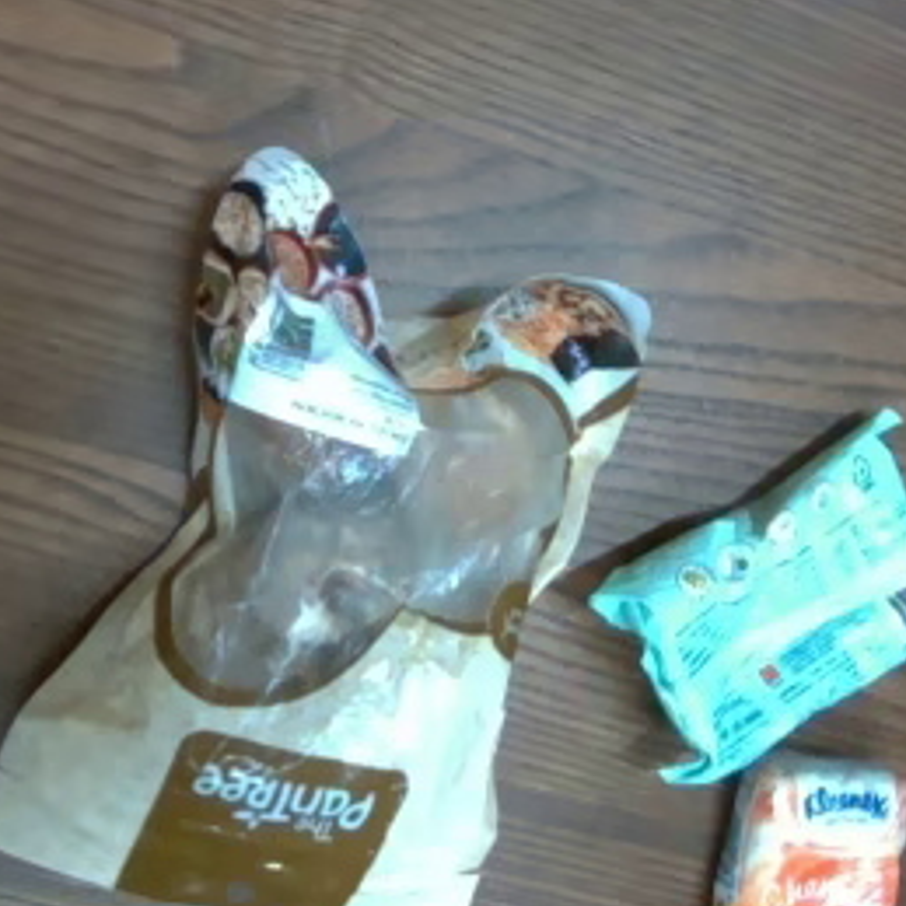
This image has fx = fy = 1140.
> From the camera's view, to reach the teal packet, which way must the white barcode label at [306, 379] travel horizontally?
Right
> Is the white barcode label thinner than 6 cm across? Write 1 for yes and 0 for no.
1
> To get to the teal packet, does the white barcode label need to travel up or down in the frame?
Down
